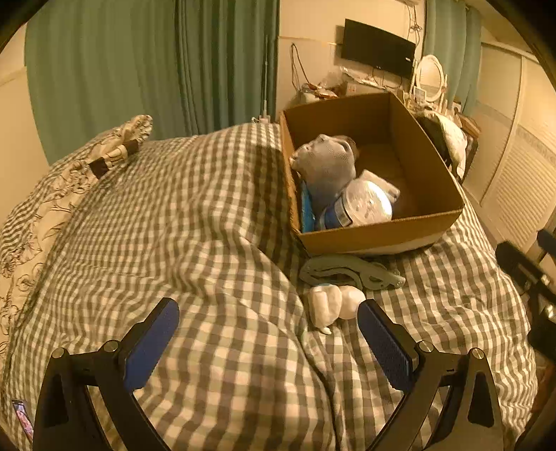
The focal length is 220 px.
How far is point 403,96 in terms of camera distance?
58.66 inches

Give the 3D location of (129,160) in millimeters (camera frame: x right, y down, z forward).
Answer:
(-348, -161, 410)

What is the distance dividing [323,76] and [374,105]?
70.38 inches

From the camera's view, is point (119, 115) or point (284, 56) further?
point (284, 56)

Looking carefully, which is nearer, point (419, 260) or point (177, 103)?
point (419, 260)

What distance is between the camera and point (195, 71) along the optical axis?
156.9cm

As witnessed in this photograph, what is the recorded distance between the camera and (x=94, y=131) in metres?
0.73

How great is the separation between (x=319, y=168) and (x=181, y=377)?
0.25m

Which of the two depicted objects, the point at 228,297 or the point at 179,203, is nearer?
the point at 228,297

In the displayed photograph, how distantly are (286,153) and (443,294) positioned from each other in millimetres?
261

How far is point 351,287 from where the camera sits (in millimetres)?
204

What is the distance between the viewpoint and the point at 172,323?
3.46 inches

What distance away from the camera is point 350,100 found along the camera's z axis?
0.913 feet

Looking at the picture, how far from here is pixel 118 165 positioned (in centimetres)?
37.4

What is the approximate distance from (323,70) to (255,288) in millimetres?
2052

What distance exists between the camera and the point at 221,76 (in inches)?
64.58

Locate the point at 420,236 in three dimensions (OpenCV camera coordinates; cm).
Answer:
(15.2, 0.9, 19.6)

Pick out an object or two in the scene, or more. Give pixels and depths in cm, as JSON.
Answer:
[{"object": "bed", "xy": [191, 223], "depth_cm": 27.6}, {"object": "box", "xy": [379, 241], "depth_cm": 20.6}, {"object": "grey-green clip", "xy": [351, 271], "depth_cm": 23.4}]
